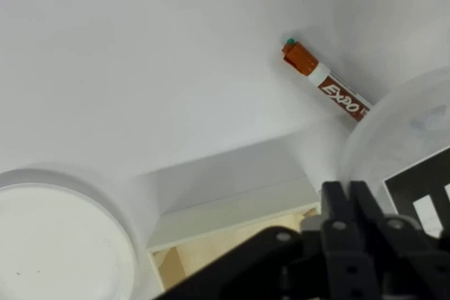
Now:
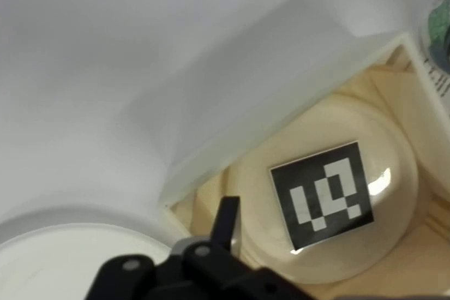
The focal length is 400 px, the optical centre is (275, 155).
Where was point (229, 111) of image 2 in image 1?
[201, 160]
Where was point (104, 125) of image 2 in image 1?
[118, 135]
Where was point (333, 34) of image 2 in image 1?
[286, 142]
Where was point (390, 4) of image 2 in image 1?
[330, 140]
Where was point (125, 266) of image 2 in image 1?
on the gripper
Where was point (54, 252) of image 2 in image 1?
[48, 200]
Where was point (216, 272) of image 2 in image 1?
on the gripper
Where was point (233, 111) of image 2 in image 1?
[203, 161]
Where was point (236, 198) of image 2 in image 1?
on the gripper
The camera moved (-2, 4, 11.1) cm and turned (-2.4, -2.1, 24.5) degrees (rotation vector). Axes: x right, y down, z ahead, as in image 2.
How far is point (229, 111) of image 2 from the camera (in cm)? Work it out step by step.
In image 1: (201, 160)
Lens distortion: small
Corrected for the turn = (201, 160) rotated by (2.4, 2.1, -24.5) degrees = (221, 171)
Shift in y = 171 - 111 = 60 px
Pixels from centre = 171 - 155 = 16 px
Depth = (focal length × move down - pixels from centre × move ahead) / shift = (400 × 4 - 16 × 11.1) / 60 = (1600 - 177.6) / 60 = 1422.4 / 60 = 23.7 cm
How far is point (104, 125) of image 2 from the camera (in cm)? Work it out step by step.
In image 1: (118, 135)
Lens distortion: small
Corrected for the turn = (118, 135) rotated by (2.4, 2.1, -24.5) degrees = (137, 182)
Shift in y = 182 - 125 = 57 px
Pixels from centre = 182 - 155 = 27 px
Depth = (focal length × move down - pixels from centre × move ahead) / shift = (400 × 4 - 27 × 11.1) / 57 = (1600 - 299.7) / 57 = 1300.3 / 57 = 22.8 cm
